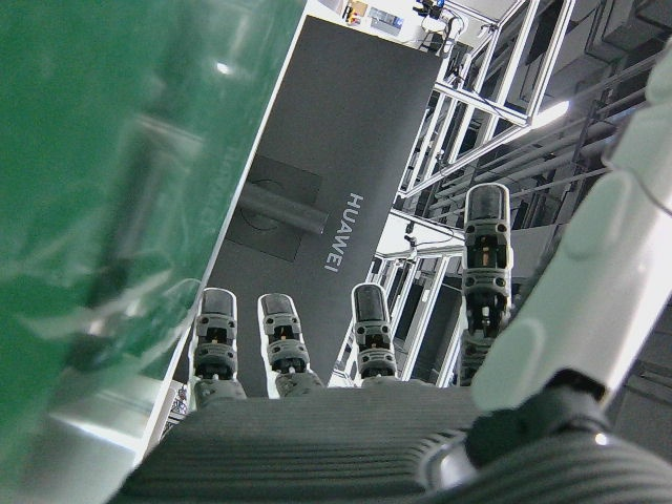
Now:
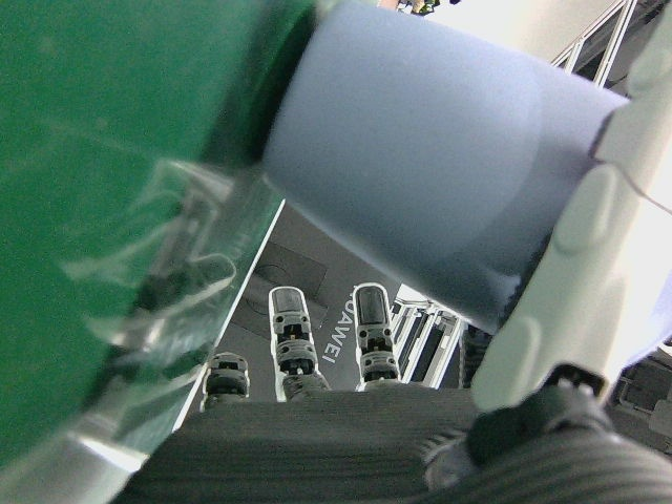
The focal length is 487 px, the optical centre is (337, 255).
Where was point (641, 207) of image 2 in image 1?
moved
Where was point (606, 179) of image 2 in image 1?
moved
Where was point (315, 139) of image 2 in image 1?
out of view
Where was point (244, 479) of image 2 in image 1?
on the gripper
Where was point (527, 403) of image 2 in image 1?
on the gripper
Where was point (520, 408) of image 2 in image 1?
on the gripper
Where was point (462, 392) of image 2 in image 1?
on the gripper
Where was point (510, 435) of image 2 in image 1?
on the gripper
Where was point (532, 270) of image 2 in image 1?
on the gripper
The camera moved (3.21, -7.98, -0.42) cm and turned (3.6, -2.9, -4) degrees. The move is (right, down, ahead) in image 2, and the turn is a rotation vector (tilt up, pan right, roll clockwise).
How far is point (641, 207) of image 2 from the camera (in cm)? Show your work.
Match in image 1: it moved, so can't triangulate
Estimated depth ≈ 7.2 cm
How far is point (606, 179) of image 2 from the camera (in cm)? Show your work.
Match in image 1: it moved, so can't triangulate
Estimated depth ≈ 7.5 cm
